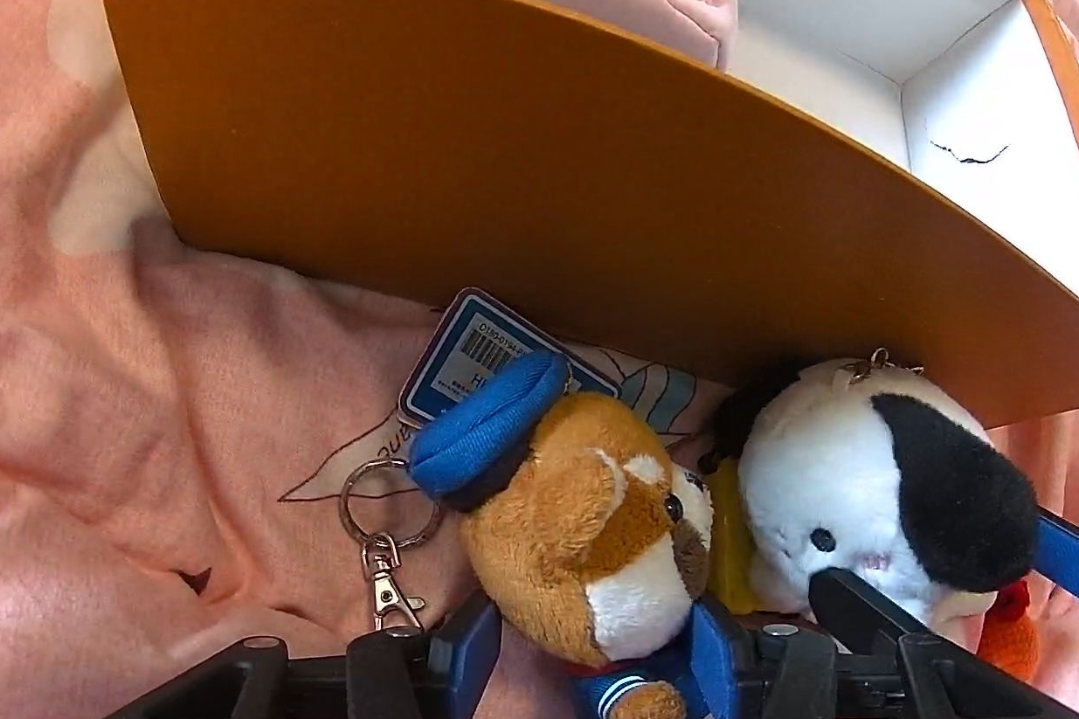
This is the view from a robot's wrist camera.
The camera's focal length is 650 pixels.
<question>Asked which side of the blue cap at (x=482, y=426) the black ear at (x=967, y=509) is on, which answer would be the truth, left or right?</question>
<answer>right</answer>
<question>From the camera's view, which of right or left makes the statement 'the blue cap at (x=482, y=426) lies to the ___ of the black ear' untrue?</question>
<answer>right</answer>
